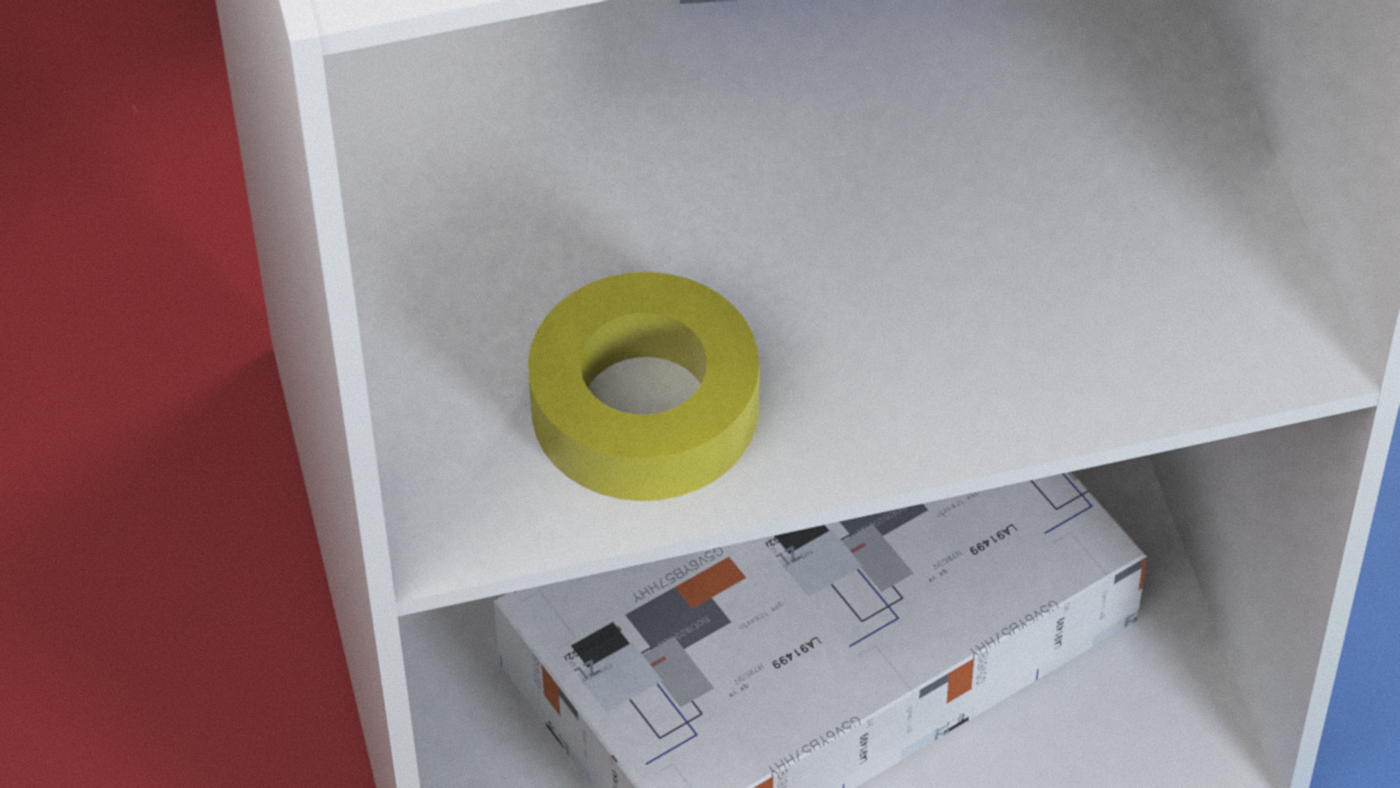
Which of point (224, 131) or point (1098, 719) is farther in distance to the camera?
point (224, 131)

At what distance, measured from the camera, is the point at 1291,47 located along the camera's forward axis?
39.45 inches

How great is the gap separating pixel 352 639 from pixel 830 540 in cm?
15.4

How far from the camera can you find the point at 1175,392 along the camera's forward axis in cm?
98.9

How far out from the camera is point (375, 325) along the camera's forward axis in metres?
1.004

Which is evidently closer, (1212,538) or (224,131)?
(1212,538)

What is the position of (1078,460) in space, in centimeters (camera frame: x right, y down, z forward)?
(9.6, 1.7, 97.9)

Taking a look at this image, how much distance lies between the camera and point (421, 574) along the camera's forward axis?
0.958 m

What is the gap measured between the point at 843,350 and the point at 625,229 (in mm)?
70

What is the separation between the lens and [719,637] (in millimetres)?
1152

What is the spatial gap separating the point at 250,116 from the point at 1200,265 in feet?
0.863

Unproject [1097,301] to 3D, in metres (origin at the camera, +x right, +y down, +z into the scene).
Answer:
(0.104, -0.024, 1.007)

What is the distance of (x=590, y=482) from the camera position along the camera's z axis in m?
0.970

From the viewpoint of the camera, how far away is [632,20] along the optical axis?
3.496 ft

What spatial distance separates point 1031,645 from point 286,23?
0.451 metres

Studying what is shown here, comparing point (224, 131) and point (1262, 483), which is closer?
point (1262, 483)

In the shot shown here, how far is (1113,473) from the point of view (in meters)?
1.232

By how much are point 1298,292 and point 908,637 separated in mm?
199

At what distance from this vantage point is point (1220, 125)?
1.041 m

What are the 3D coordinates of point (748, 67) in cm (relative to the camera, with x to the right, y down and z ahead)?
(1.3, -8.9, 105.5)

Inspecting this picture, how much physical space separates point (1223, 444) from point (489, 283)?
25.3 centimetres
